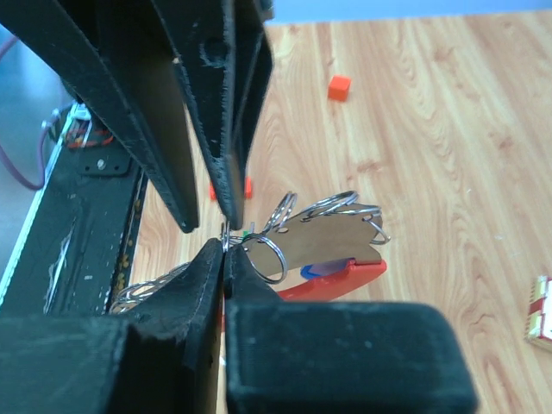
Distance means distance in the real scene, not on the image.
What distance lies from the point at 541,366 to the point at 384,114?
338 millimetres

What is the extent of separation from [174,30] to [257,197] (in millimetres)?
365

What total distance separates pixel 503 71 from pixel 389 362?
26.67 inches

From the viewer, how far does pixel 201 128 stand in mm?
119

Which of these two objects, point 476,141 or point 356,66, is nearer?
point 476,141

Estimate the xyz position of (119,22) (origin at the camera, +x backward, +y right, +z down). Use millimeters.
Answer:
(-111, -49, -58)

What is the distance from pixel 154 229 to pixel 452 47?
541 mm

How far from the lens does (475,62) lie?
595 mm

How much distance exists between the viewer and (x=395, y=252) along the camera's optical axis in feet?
1.38

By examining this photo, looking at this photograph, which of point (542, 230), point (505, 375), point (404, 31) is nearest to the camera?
point (505, 375)

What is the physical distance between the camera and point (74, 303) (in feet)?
1.25

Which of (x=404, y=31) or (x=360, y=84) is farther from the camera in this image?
(x=404, y=31)

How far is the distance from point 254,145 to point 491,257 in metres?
0.31

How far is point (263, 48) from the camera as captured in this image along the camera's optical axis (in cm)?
14.6

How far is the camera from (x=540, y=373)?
0.36m

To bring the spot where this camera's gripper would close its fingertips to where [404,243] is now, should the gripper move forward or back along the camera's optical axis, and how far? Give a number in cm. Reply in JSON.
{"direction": "forward", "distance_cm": 27.9}

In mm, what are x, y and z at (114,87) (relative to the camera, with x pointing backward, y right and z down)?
(-107, -49, -36)

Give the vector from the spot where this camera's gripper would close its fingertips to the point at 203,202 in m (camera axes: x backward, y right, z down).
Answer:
(-0.303, -0.070, -0.023)

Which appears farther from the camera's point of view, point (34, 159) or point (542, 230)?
point (34, 159)

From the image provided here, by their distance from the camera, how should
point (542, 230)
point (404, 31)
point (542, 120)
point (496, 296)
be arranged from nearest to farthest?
point (496, 296), point (542, 230), point (542, 120), point (404, 31)

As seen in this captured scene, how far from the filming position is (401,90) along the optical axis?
22.04 inches

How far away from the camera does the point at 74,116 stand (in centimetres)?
52.6

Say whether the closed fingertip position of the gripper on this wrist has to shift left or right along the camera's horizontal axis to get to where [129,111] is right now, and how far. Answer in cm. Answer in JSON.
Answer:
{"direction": "left", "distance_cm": 2.6}

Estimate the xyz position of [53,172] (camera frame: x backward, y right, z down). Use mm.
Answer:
(-469, -300, -46)

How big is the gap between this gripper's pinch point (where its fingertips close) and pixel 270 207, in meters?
0.30

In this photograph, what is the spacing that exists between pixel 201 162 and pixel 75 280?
0.21 metres

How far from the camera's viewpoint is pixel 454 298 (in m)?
0.40
